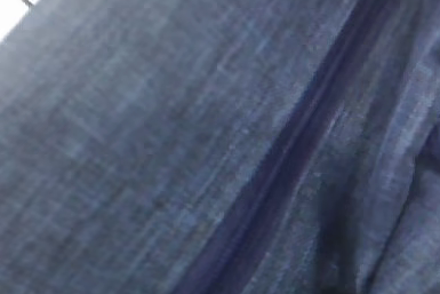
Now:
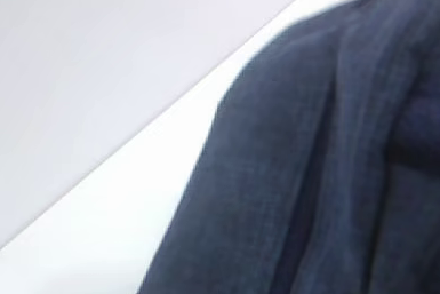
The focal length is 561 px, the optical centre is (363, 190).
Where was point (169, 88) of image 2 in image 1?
out of view
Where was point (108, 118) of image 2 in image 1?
out of view
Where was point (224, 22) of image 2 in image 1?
out of view
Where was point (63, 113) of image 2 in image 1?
out of view
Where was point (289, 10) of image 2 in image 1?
out of view
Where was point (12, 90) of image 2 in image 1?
out of view
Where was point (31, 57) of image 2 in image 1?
out of view
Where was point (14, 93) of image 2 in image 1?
out of view
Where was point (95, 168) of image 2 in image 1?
out of view
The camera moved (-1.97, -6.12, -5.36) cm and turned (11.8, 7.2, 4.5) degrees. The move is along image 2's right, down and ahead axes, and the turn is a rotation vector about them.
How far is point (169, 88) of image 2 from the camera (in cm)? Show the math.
In image 1: out of view, so can't triangulate
Estimated depth ≈ 41.7 cm
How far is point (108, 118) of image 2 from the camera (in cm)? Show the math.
In image 1: out of view, so can't triangulate
Estimated depth ≈ 39.4 cm
